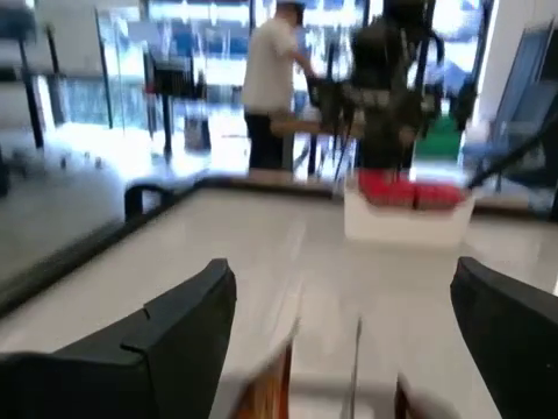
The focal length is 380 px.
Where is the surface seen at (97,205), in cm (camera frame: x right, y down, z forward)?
(-117.7, -2.6, 253.7)

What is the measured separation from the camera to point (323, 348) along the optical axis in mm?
304

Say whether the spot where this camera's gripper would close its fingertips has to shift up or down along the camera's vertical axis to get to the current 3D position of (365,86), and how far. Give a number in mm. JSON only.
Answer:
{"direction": "up", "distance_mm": 174}

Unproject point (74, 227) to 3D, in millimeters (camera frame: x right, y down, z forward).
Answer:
(-1169, 104, 2251)

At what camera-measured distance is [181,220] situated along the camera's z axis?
20.46 inches

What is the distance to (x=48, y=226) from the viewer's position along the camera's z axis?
2.238 m

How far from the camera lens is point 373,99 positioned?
46.4 centimetres

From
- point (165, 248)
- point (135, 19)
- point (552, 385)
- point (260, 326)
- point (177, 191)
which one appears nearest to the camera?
point (552, 385)

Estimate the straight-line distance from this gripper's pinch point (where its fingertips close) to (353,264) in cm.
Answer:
32.5

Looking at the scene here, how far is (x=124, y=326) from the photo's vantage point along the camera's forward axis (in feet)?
0.226

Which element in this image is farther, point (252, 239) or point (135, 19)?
point (135, 19)

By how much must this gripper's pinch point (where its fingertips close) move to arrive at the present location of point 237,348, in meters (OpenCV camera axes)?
(-0.051, 0.091, 0.196)

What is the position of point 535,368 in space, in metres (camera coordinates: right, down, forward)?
(0.049, 0.031, 0.068)

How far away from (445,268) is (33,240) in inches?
88.35

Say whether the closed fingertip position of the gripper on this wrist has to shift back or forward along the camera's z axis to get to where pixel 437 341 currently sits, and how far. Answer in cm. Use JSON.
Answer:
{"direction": "forward", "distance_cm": 20.3}

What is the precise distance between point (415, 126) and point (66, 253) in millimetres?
440

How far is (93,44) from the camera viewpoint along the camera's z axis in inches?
138.87

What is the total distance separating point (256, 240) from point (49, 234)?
2081 millimetres

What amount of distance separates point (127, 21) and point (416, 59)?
359.9 centimetres

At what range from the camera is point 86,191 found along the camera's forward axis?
8.991 feet

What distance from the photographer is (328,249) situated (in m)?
0.454

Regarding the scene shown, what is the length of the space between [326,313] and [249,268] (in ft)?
0.352

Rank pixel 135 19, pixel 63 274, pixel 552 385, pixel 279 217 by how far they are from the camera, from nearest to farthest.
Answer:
pixel 552 385
pixel 63 274
pixel 279 217
pixel 135 19

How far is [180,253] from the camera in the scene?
1.447 feet

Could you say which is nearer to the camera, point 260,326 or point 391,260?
point 260,326

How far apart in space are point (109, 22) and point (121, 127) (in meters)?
0.913

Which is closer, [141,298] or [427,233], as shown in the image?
[141,298]
